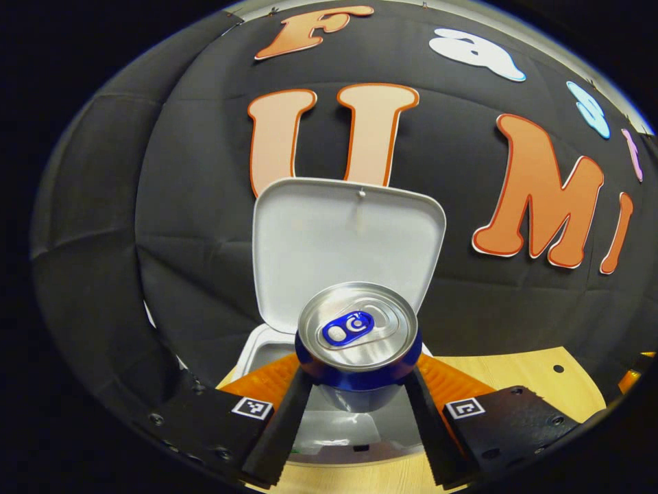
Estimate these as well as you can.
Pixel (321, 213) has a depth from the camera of 216 mm.
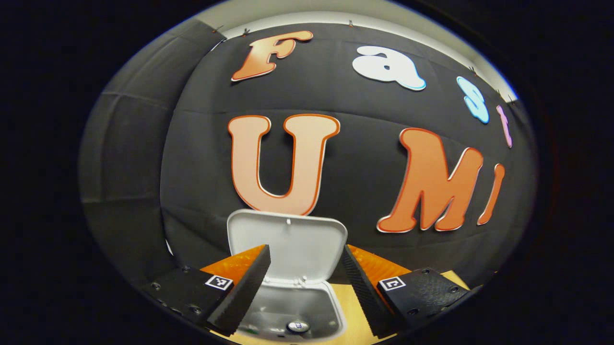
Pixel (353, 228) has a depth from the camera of 382 mm.
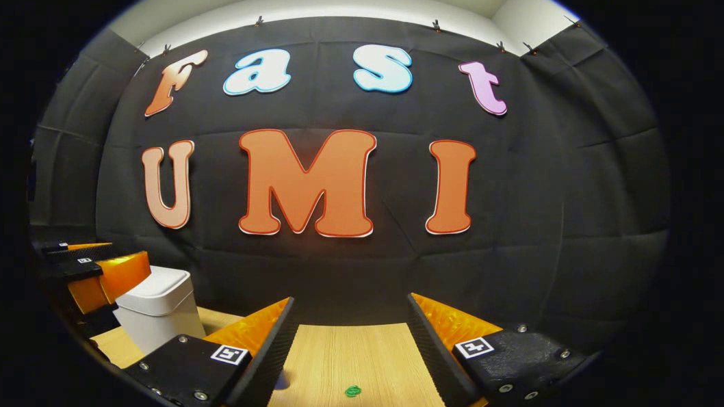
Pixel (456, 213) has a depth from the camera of 681 mm.
